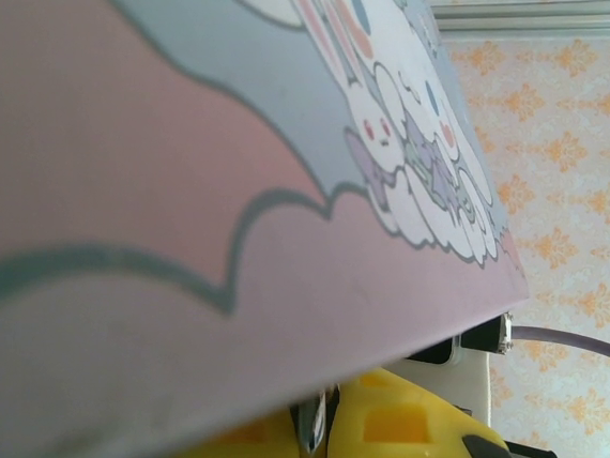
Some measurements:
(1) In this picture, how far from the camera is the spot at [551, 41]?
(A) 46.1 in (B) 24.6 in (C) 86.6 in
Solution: (B)
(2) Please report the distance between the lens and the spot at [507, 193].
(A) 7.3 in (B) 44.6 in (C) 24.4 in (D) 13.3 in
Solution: (C)
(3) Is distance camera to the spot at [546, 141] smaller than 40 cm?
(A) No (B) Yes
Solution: (A)
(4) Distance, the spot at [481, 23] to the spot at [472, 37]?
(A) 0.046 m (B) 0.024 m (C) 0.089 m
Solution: (B)
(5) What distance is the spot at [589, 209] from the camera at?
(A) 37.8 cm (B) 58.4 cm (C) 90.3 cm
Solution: (B)
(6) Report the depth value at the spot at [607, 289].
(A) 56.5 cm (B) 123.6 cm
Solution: (A)
